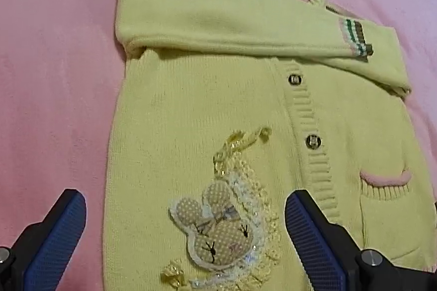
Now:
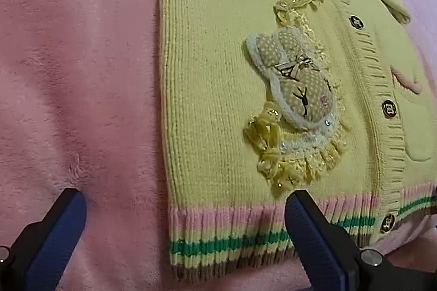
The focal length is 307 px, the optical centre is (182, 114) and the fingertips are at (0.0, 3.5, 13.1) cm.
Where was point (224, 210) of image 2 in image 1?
out of view
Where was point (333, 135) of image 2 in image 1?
[253, 268]
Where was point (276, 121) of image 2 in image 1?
[178, 273]
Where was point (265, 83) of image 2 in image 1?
[186, 236]
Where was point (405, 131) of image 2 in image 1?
[368, 239]
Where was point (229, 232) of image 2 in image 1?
out of view
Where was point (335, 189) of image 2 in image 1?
out of view
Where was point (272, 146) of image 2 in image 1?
[182, 285]
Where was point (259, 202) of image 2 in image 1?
out of view
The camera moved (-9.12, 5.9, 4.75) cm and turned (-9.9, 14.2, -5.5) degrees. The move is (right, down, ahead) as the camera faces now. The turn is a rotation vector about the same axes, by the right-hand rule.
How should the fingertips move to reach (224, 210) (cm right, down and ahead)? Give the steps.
In image 1: out of view, so can't triangulate
Depth by eye ≈ 11.8 cm
Right of the camera ≈ 1.7 cm
Down from the camera ≈ 3.9 cm
From the fingertips = (right, down, depth) − fingertips = (1.7, 3.9, 11.8) − (0.0, 3.5, 13.1) = (1.7, 0.4, -1.3) cm
If I closed now, would that point be between the fingertips? yes
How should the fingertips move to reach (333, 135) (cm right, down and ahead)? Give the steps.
In image 1: (253, 268)
Lens distortion: significant, but it mostly cancels in the depth
Corrected for the turn = (253, 268) rotated by (9.9, -14.2, 5.5) degrees = (162, 206)
Parallax in x = 162 − 333 = -171 px
Pixels from centre = 162 − 182 = -20 px
Depth = (focal length × move right − pixels from centre × move ahead) ÷ parallax = (307 × (-9.12) − (-20) × 4.75) ÷ (-171) = (-2799.84 − (-95)) ÷ (-171) = -2704.84 ÷ (-171) = 15.8 cm
Right of the camera ≈ 8.5 cm
Down from the camera ≈ 1.2 cm
From the fingertips = (right, down, depth) − fingertips = (8.5, 1.2, 15.8) − (0.0, 3.5, 13.1) = (8.5, -2.3, 2.7) cm
If I closed now, would that point be between the fingertips? no
